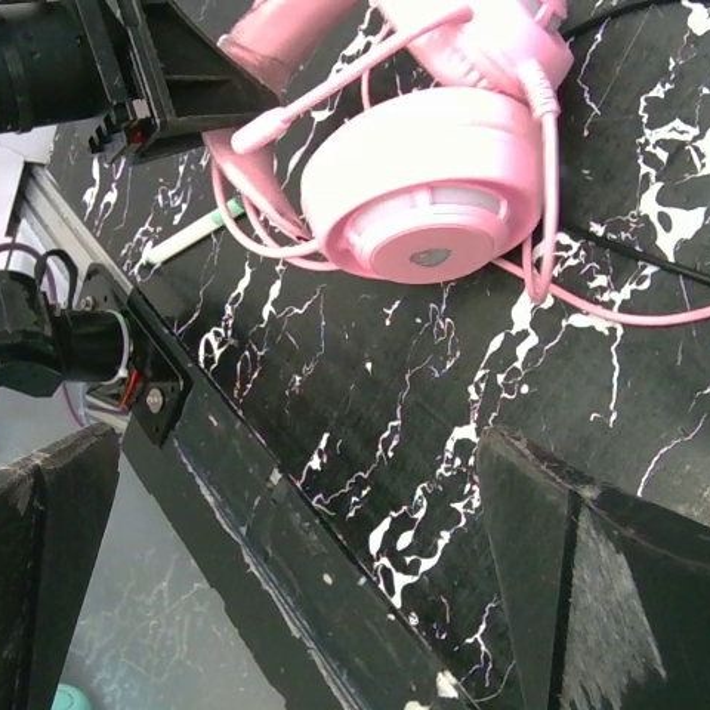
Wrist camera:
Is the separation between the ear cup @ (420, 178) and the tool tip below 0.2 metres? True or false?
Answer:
true
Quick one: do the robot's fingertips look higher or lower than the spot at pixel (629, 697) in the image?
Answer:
higher
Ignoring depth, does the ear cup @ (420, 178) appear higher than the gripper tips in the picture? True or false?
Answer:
true
